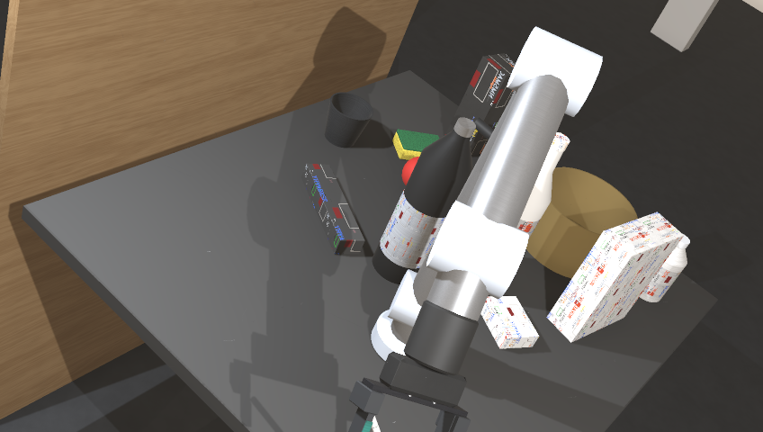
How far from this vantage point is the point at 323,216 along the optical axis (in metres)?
1.609

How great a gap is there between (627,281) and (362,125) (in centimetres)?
57.5

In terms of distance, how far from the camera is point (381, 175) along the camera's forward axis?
1.791 metres

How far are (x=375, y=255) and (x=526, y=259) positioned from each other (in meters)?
0.331

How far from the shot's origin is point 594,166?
3473mm

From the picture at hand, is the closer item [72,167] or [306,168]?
[72,167]

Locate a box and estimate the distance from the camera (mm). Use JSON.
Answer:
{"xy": [614, 275], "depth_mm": 1516}

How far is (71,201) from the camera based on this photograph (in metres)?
1.448

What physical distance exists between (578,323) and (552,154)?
0.981 feet

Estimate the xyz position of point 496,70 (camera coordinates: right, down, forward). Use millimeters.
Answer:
(227, -287, 1838)

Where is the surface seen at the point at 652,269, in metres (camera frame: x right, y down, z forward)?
(0.470, 0.093, 1.614)

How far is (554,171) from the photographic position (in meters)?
1.810

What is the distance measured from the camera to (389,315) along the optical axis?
4.538ft

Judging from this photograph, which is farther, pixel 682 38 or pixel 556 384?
pixel 682 38

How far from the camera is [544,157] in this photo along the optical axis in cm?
103.6

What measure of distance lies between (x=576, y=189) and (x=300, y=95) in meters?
0.602

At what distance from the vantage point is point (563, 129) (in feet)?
11.863

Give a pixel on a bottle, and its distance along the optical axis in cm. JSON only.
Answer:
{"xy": [425, 202], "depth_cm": 146.2}

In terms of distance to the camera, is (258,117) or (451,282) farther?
(258,117)
